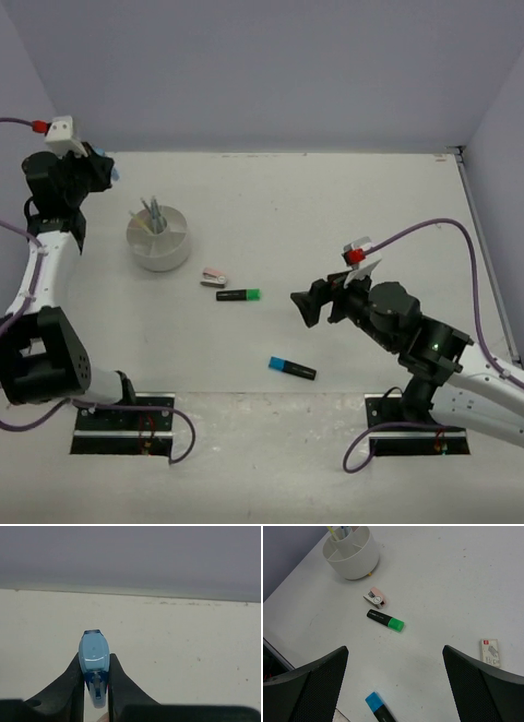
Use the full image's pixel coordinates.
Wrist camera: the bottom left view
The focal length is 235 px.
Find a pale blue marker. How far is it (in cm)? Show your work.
Position in the image: (92, 656)
Opposite edges: (81, 669), (109, 669)
Apparent size = 109 - 81 = 28 px
True size ≈ 1.3 cm
Distance from the camera = focal length · true size / apparent size = 235 · 1.3 / 28 = 10.9 cm
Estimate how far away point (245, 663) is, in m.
0.506
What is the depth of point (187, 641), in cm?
50.7
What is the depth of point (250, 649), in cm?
52.8
